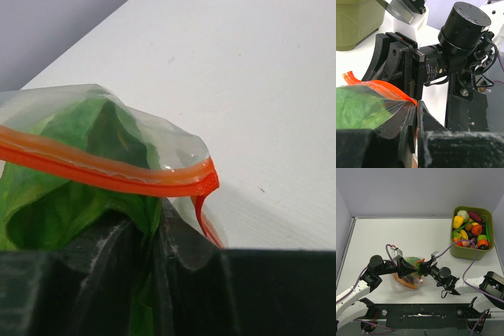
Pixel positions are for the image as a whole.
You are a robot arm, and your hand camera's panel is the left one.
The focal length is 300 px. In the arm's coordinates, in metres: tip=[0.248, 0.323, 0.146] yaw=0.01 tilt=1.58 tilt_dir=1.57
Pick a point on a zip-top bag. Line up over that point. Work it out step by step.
Zip-top bag: pixel (175, 143)
Spot straight below the gripper: (204, 293)
Gap right in the picture ≈ -0.013 m
Gap up in the picture ≈ 0.175 m
Picture right, in the arm's axes = (cos(yaw), sin(yaw)) = (cos(0.01), sin(0.01)) = (1.000, 0.010)
Picture up, in the arm's axes = (-sin(yaw), cos(yaw)) = (-0.010, 1.000)
Move = gap right × picture right + gap up × picture up = -0.013 × (1.000, 0.010) + 0.175 × (-0.010, 1.000) = (-0.015, 0.175) m
New position = tip + move = (0.248, 0.323) + (-0.015, 0.175) = (0.233, 0.498) m
Length of the move = √((-0.015)² + 0.175²) = 0.176 m
Lined up before moving (within 0.02 m)? 0.176 ≥ 0.02, so no
